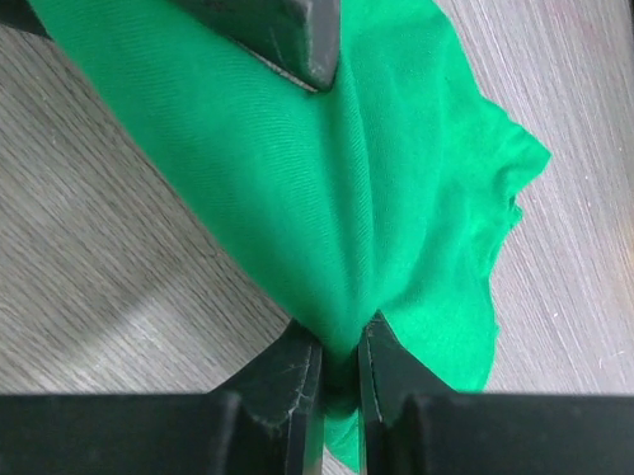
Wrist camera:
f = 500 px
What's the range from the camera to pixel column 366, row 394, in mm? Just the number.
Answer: 81
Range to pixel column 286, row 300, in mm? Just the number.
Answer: 109
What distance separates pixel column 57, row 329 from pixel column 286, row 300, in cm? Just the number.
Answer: 11.1
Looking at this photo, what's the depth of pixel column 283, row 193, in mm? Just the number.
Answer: 106
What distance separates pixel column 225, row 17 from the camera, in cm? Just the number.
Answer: 8.3
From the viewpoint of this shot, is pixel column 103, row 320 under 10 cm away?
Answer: No.
